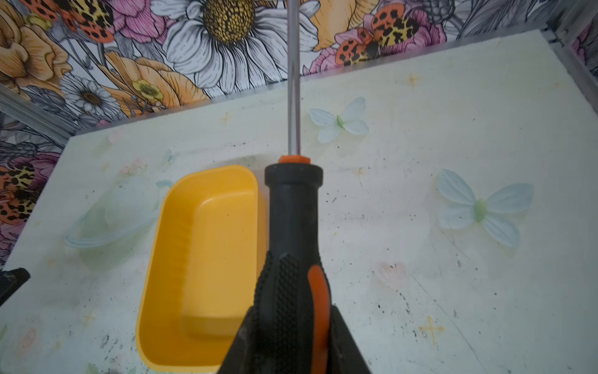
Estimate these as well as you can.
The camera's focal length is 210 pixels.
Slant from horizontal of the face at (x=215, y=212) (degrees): 2
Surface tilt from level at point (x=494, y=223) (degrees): 0
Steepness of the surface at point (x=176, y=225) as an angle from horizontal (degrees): 86
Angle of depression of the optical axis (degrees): 61
